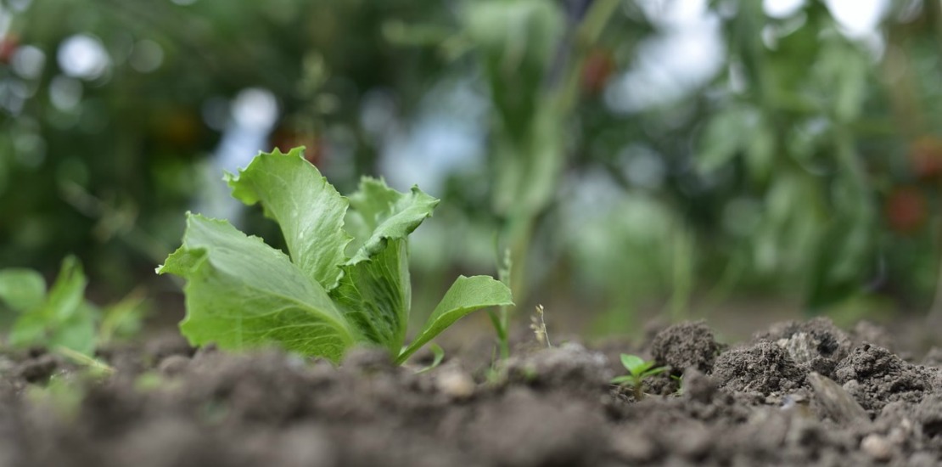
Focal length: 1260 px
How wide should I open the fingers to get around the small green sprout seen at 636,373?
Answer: Around 24 mm
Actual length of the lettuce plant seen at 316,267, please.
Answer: Around 132 mm
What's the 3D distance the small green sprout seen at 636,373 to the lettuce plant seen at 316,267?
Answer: Around 134 mm
